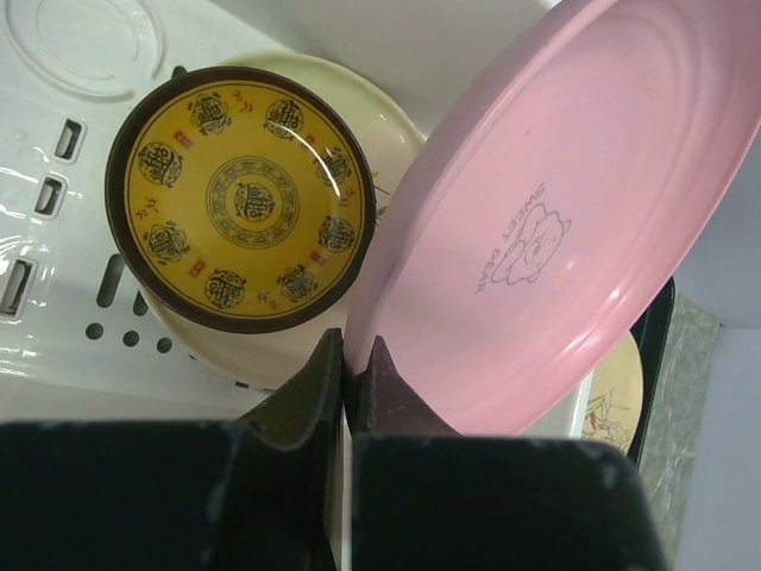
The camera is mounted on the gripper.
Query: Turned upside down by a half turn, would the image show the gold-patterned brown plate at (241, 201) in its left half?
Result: no
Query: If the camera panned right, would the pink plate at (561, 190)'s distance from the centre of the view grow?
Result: no
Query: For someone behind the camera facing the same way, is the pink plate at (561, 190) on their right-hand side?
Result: yes
